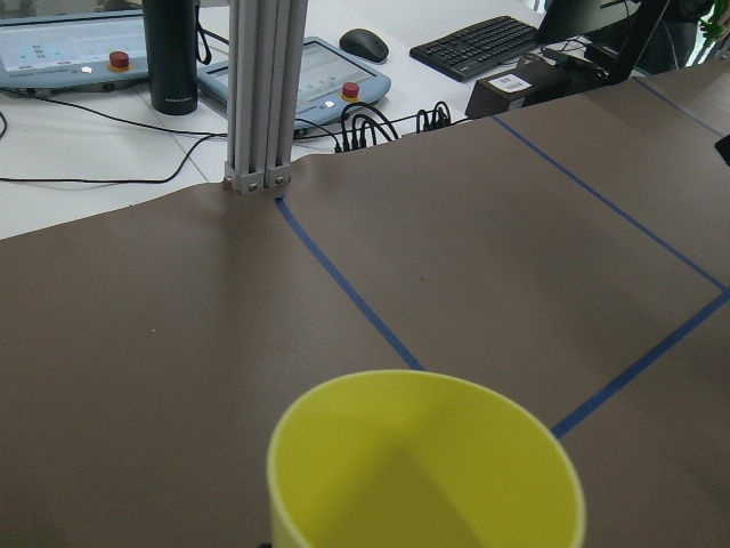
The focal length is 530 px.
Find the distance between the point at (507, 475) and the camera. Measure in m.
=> 0.16 m
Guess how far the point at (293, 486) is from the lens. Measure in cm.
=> 15 cm
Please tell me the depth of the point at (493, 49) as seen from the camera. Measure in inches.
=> 47 in
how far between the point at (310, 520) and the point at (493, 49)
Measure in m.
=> 1.22 m
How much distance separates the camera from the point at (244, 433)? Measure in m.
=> 0.38 m
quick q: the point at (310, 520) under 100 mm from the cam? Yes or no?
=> no
